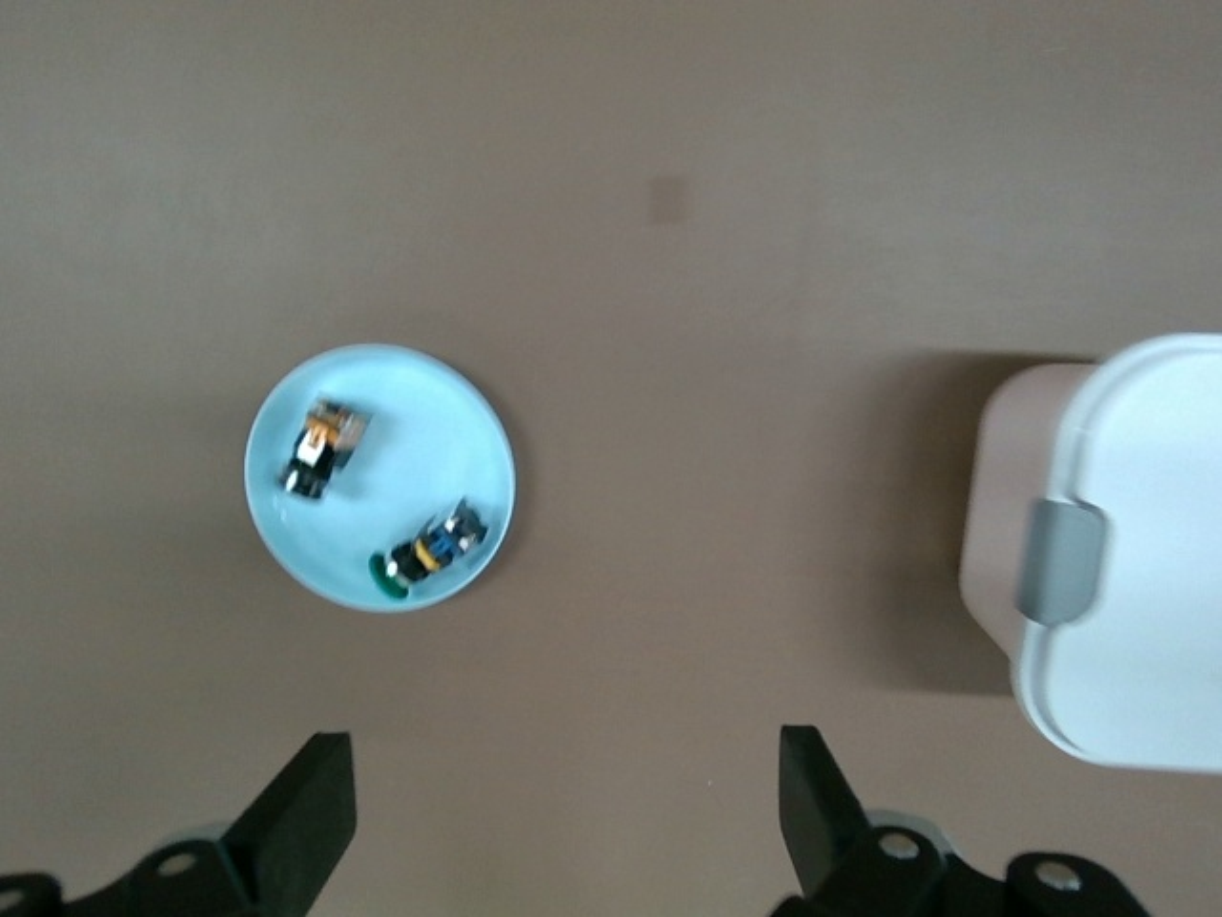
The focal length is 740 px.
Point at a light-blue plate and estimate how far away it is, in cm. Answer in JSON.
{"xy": [434, 449], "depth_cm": 52.0}
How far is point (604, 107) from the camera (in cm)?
47.5
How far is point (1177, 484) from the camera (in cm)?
36.7
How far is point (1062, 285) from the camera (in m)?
0.498
